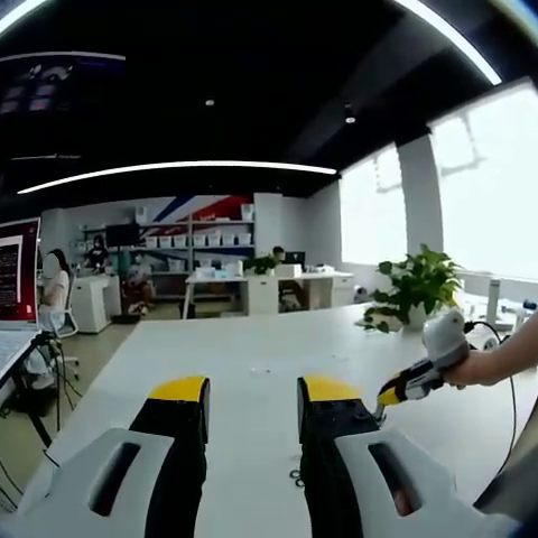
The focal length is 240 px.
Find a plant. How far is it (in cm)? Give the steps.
Position in the image: (261, 263)
Edge pixels: (245, 269), (277, 262)
Apparent size = sqrt((277 - 245)**2 + (269 - 262)**2) = 33 px
True size ~ 57.4 cm
Distance = focal length * true size / apparent size = 240 * 57.4 / 33 = 417.5 cm
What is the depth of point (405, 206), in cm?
301.7
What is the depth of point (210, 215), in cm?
548.2
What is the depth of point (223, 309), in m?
4.31
